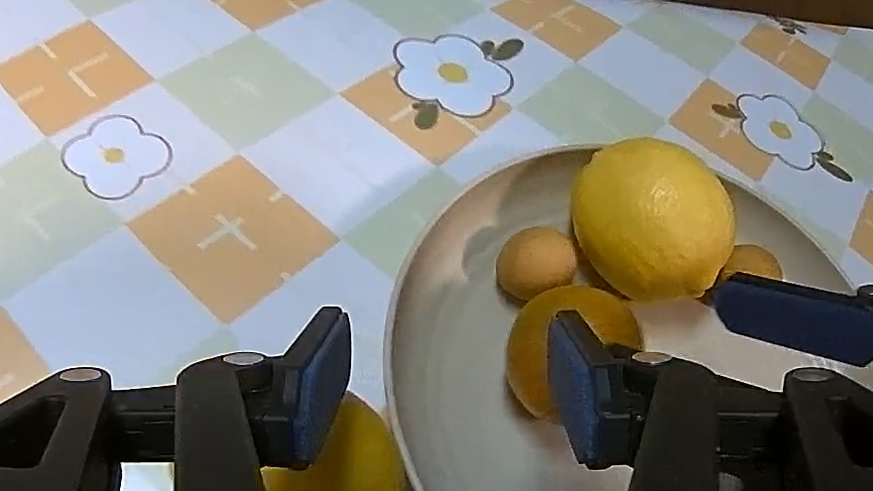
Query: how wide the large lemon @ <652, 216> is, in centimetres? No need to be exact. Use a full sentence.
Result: The real width of the large lemon @ <652, 216> is roughly 6 centimetres.
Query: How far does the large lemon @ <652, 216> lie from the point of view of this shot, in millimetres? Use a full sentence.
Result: The camera is separated from the large lemon @ <652, 216> by 238 millimetres.
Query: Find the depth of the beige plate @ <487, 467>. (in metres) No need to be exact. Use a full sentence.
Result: The beige plate @ <487, 467> sits 0.21 metres from the camera.
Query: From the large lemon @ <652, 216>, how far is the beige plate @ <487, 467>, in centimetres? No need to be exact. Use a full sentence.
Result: Between the large lemon @ <652, 216> and the beige plate @ <487, 467>, the distance is 10 centimetres.
